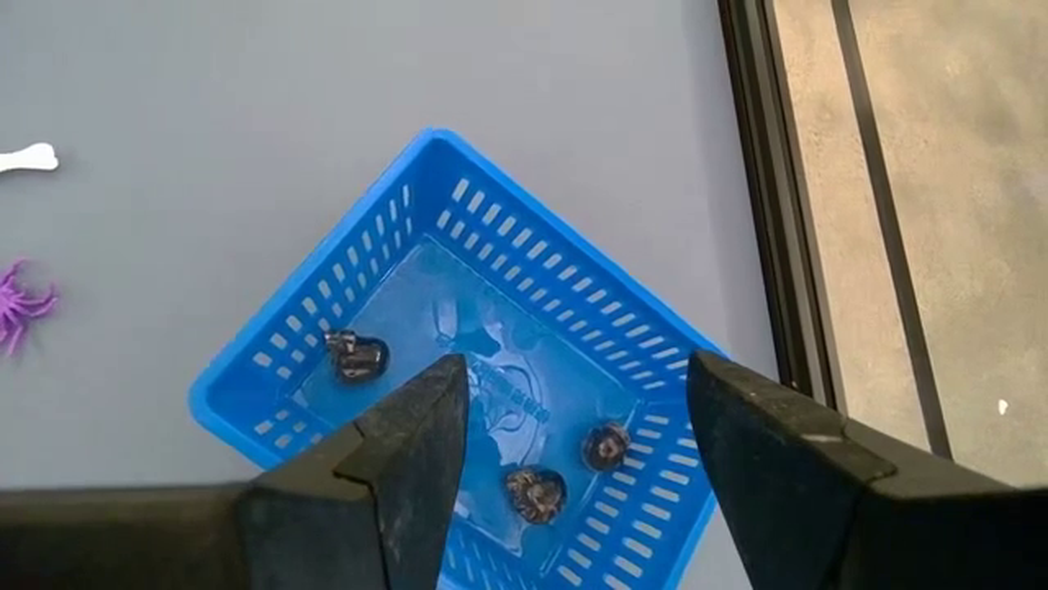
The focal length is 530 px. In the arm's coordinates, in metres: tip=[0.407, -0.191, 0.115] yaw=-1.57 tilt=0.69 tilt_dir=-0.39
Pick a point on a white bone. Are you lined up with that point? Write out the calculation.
White bone: pixel (35, 158)
Where the gripper would land if it went straight down: (463, 414)
Gap right in the image ≈ -0.156 m
Gap up in the image ≈ 0.083 m
Image right, in the arm's axes = (cos(yaw), sin(yaw)) = (cos(-1.57), sin(-1.57)) = (0.001, -1.000)
Image up, in the arm's axes = (-sin(yaw), cos(yaw)) = (1.000, 0.001)
Move = gap right * image right + gap up * image up = -0.156 * (0.001, -1.000) + 0.083 * (1.000, 0.001) = (0.083, 0.156) m
Goal = tip + move = (0.407, -0.191) + (0.083, 0.156) = (0.490, -0.035) m
Length of the move = sqrt(0.083^2 + 0.156^2) = 0.177 m
Lined up (within 0.02 m)? 0.177 >= 0.02, so no
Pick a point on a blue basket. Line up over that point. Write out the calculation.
Blue basket: pixel (449, 269)
Where the gripper would land if it went straight down: (463, 414)
Gap right in the image ≈ -0.009 m
Gap up in the image ≈ 0.059 m
Image right, in the arm's axes = (cos(yaw), sin(yaw)) = (cos(-1.57), sin(-1.57)) = (0.001, -1.000)
Image up, in the arm's axes = (-sin(yaw), cos(yaw)) = (1.000, 0.001)
Move = gap right * image right + gap up * image up = -0.009 * (0.001, -1.000) + 0.059 * (1.000, 0.001) = (0.059, 0.009) m
Goal = tip + move = (0.407, -0.191) + (0.059, 0.009) = (0.466, -0.182) m
Length of the move = sqrt(0.059^2 + 0.009^2) = 0.060 m
Already lined up (within 0.02 m)? 0.060 >= 0.02, so no
